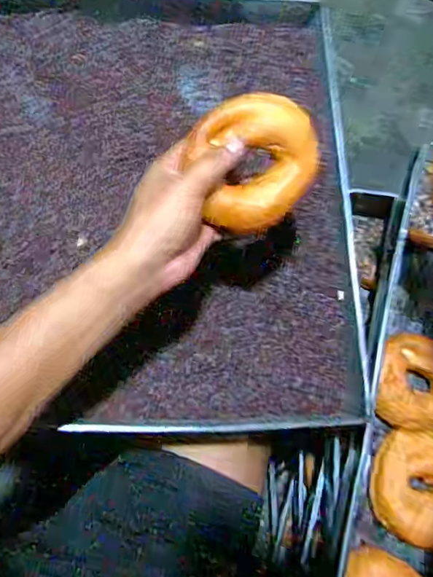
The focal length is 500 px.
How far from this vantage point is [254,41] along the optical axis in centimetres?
58.9

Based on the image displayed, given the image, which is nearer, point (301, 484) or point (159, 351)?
point (159, 351)

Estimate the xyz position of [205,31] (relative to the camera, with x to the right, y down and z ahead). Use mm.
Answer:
(-13, -316, 581)

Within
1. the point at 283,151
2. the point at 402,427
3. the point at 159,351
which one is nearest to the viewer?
the point at 283,151

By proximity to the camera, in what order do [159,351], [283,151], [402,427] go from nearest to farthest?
1. [283,151]
2. [159,351]
3. [402,427]

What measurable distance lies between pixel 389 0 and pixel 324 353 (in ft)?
3.185

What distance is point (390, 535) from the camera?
548 millimetres

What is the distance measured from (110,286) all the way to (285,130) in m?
0.174

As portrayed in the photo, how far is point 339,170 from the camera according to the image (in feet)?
1.748

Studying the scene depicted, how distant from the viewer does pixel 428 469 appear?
0.551 meters

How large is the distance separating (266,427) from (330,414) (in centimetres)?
6.4

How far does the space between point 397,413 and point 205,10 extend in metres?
0.501

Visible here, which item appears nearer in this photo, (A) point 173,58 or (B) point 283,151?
(B) point 283,151

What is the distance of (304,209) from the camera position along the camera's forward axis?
54.1 cm

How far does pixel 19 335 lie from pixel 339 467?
382 mm

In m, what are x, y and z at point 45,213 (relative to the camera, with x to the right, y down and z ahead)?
(-0.183, -0.080, 0.507)

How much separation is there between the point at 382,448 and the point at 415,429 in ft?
0.126

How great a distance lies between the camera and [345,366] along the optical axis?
531mm

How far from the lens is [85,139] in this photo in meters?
0.532

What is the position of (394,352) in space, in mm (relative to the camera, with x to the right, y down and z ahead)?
(184, 63, 578)

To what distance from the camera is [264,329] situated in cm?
52.2

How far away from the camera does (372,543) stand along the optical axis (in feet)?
1.811
